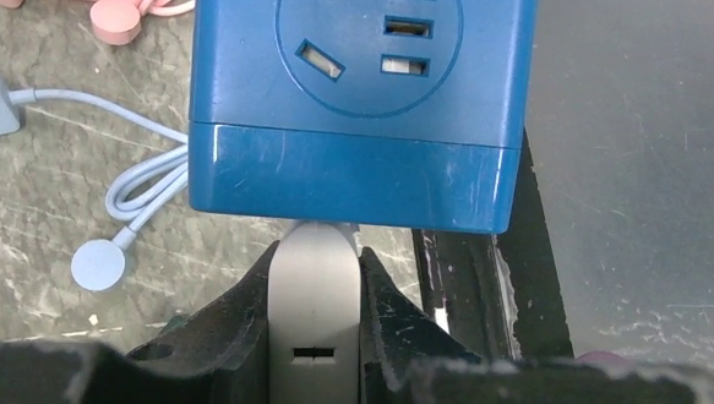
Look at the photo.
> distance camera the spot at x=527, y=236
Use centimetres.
47.2 centimetres
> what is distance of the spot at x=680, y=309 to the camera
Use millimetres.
489 millimetres
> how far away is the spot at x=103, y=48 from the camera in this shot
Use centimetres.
43.8 centimetres
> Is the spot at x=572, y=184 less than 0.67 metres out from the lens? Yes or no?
yes
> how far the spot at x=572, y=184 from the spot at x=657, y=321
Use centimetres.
14.4 centimetres
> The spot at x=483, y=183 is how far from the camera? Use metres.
0.092 metres
